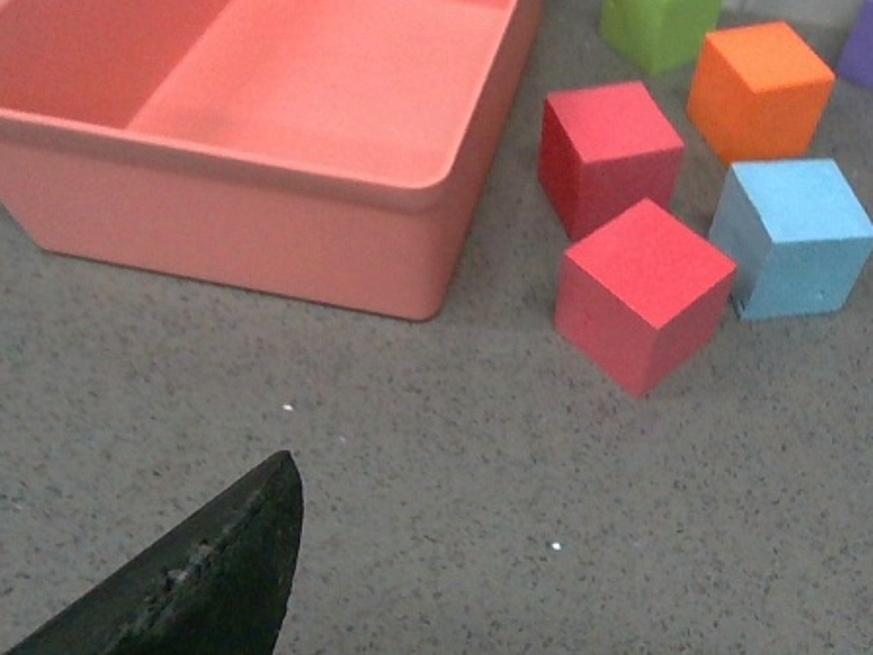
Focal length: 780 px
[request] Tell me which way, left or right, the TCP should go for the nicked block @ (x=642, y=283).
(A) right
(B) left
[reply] A
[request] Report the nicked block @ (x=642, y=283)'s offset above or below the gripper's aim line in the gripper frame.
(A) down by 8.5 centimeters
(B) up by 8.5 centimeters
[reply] A
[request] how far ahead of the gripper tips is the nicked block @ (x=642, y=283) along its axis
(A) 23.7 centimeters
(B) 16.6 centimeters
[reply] A
